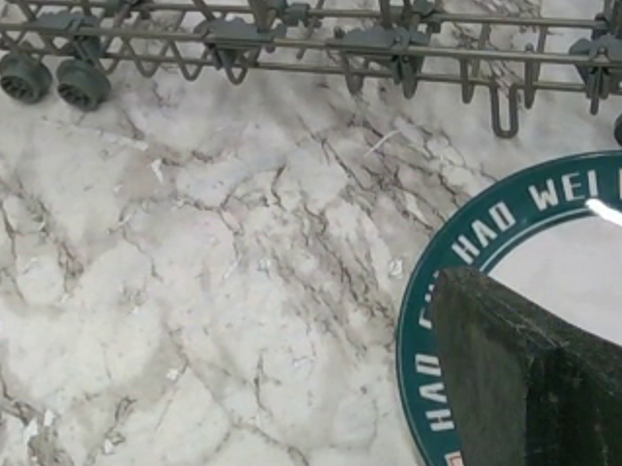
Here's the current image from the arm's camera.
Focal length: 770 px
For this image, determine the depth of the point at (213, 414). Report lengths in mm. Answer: Approximately 370 mm
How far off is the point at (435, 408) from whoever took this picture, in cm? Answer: Approximately 33.5 cm
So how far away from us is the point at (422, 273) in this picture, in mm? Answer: Approximately 363 mm
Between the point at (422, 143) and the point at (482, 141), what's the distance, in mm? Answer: Approximately 32 mm
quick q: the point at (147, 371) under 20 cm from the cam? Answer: No
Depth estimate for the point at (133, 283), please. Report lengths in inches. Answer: Approximately 16.3 in
